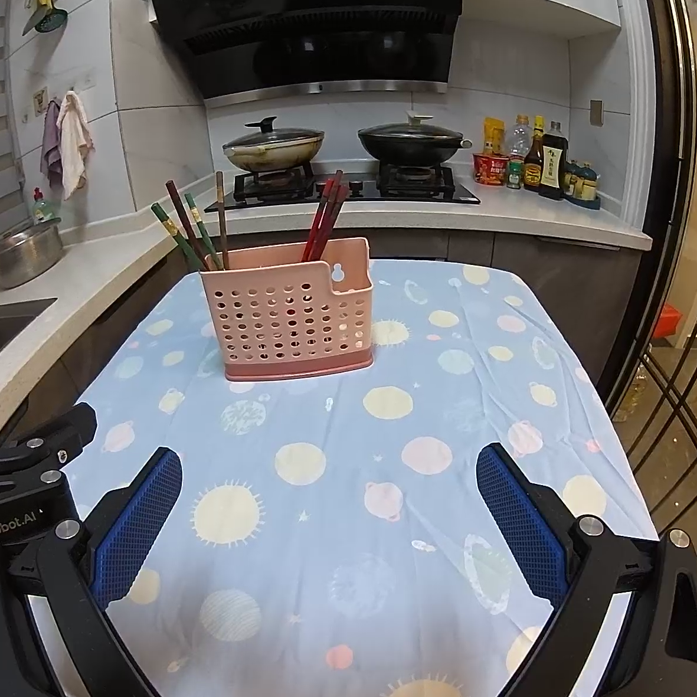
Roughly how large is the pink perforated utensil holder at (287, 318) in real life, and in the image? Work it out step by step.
Physical size: about 16.6 cm
Edges: (212, 319), (371, 302)
Size in pixels = sqrt((371 - 212)^2 + (319 - 302)^2) = 160 px
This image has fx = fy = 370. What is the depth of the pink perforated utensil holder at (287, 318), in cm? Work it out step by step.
Distance from the camera = focal length * physical size / size in pixels = 370 * 16.6 / 160 = 38.4 cm
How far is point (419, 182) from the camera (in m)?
0.992
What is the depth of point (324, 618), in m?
0.217
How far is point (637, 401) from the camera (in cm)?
105.4
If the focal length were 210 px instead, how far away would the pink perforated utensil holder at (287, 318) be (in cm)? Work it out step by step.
Distance from the camera = focal length * physical size / size in pixels = 210 * 16.6 / 160 = 21.8 cm
